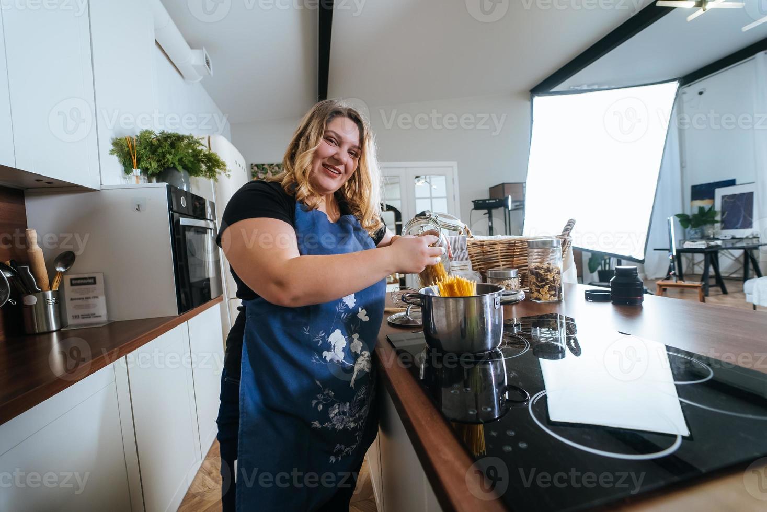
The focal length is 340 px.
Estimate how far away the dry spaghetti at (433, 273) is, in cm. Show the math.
Endpoints: (419, 282), (448, 273)
Real size ≈ 7.6 cm
Size in the image = √((448 − 419)² + (282 − 273)²) = 30 px
Distance from the camera = focal length × real size ÷ size in the image = 340 × 7.6 ÷ 30 = 86.1 cm
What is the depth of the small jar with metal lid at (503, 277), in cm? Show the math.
Endpoints: (486, 278), (520, 278)
Real size ≈ 11.3 cm
Size in the image = 520 − 486 = 34 px
Distance from the camera = focal length × real size ÷ size in the image = 340 × 11.3 ÷ 34 = 113.0 cm
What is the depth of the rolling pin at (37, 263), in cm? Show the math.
Endpoints: (29, 228), (43, 291)
Real size ≈ 23.4 cm
Size in the image = √((43 − 29)² + (291 − 228)²) = 65 px
Distance from the camera = focal length × real size ÷ size in the image = 340 × 23.4 ÷ 65 = 122.4 cm
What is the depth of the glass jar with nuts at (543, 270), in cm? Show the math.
Endpoints: (544, 238), (545, 302)
Real size ≈ 21.6 cm
Size in the image = √((545 − 544)² + (302 − 238)²) = 64 px
Distance from the camera = focal length × real size ÷ size in the image = 340 × 21.6 ÷ 64 = 114.8 cm
